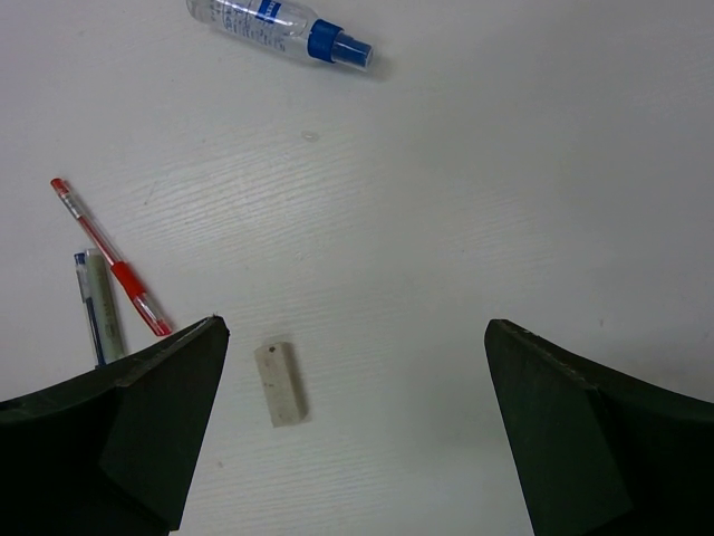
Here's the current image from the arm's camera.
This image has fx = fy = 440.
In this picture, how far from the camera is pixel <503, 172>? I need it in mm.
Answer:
275 millimetres or so.
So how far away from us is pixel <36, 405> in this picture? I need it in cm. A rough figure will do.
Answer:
I'd say 7 centimetres.
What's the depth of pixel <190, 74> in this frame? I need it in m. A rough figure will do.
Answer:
About 0.31 metres from the camera.
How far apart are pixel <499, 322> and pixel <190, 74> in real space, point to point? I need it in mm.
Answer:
Roughly 286 millimetres in a straight line.
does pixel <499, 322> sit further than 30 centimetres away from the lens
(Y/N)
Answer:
N
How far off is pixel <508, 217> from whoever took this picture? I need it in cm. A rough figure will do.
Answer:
Roughly 27 centimetres from the viewpoint.
